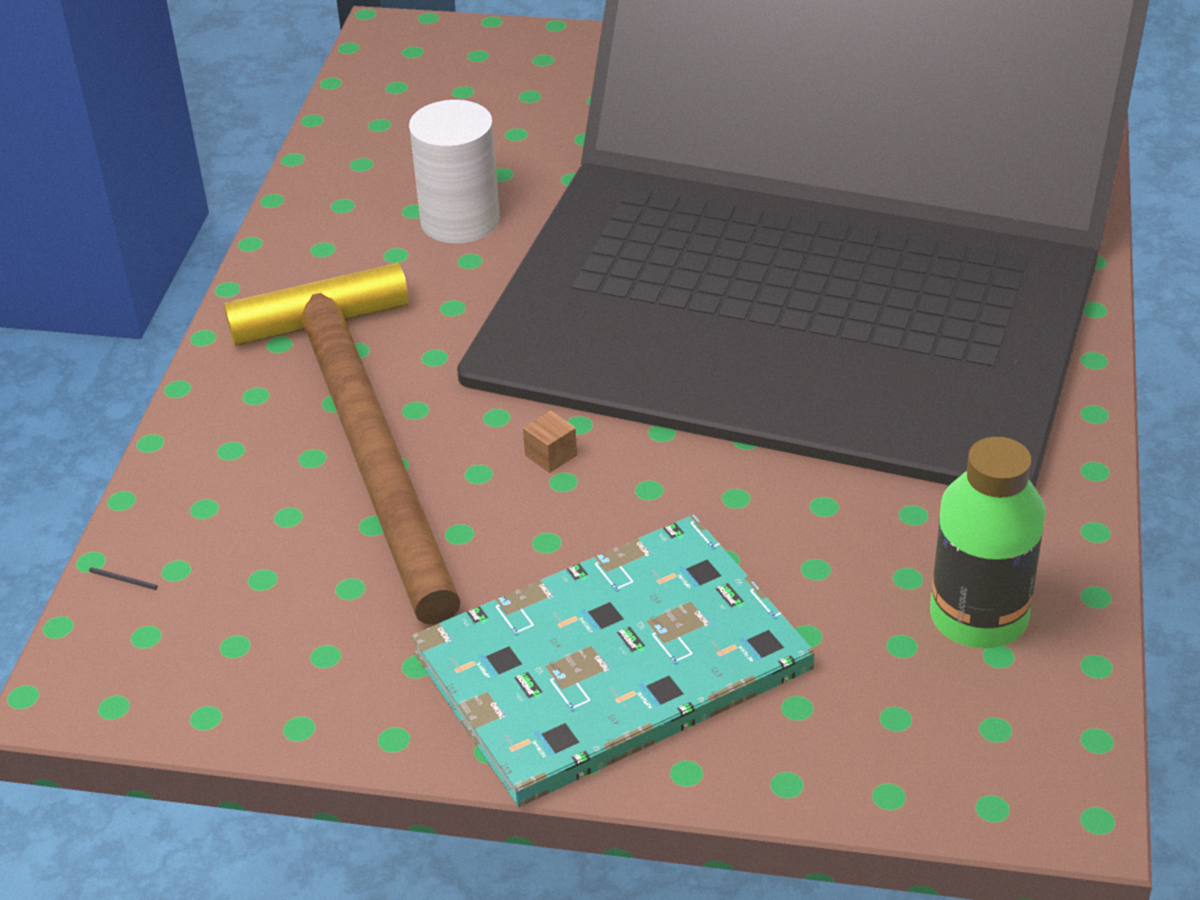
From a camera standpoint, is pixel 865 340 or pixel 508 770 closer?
pixel 508 770

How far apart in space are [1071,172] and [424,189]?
1.340 ft

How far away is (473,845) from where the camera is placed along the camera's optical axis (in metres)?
1.80

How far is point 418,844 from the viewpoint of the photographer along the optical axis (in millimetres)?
1803

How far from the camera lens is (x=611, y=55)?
4.421 ft

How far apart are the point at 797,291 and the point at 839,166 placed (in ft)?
0.36

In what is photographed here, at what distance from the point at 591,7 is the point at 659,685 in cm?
200.3

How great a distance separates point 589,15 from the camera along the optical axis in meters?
2.86

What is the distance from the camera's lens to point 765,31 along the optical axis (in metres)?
1.32

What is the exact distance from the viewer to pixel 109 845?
5.952 ft

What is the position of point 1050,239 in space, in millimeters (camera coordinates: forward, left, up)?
(1279, -284, 133)

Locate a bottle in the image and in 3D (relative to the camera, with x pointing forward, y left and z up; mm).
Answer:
[988, 547], at (995, -190, -48)

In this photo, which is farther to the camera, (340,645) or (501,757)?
(340,645)

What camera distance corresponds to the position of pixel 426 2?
267.7 cm

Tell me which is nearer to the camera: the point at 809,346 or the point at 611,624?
the point at 611,624

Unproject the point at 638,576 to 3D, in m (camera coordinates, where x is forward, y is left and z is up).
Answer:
(1.072, -0.020, -0.067)

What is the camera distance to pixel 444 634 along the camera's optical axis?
3.431 feet

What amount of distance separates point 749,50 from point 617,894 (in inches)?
30.79

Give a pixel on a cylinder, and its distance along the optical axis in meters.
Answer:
[455, 170], 1.282 meters
